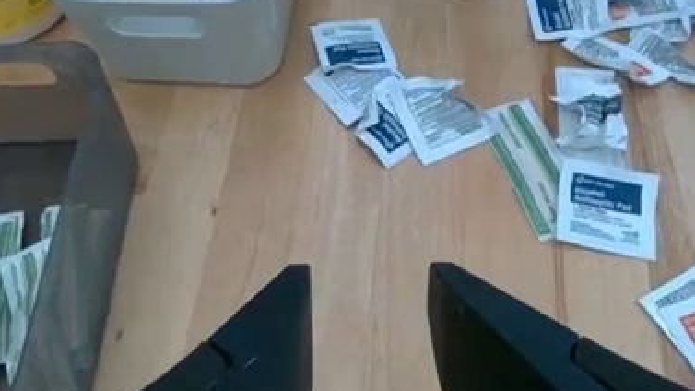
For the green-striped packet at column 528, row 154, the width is 0.031m.
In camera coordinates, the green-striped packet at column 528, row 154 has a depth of 0.343m.
